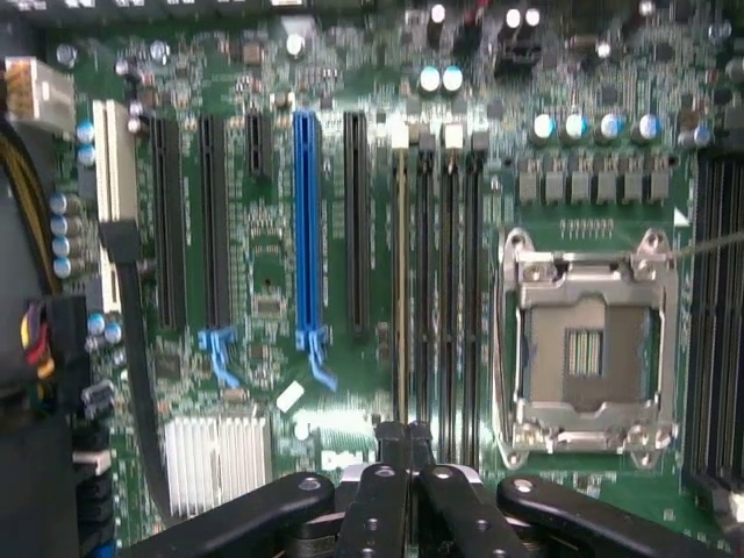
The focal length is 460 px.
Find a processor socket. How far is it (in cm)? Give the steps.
Location: (589, 319)
Opposite edges: (584, 451), (585, 253)
Span in the image = √((585 - 584)² + (451 - 253)²) = 198 px
True span ≈ 8.3 cm
Distance from the camera = focal length · true span / span in the image = 460 · 8.3 / 198 = 19.3 cm
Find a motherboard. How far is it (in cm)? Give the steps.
Location: (416, 212)
Opposite edges: (58, 272), (691, 273)
Span in the image = √((691 - 58)² + (273 - 272)²) = 633 px
True span ≈ 27.0 cm
Distance from the camera = focal length · true span / span in the image = 460 · 27.0 / 633 = 19.6 cm
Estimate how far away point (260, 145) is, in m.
0.188
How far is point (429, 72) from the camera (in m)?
0.181
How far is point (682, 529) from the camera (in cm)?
19.8
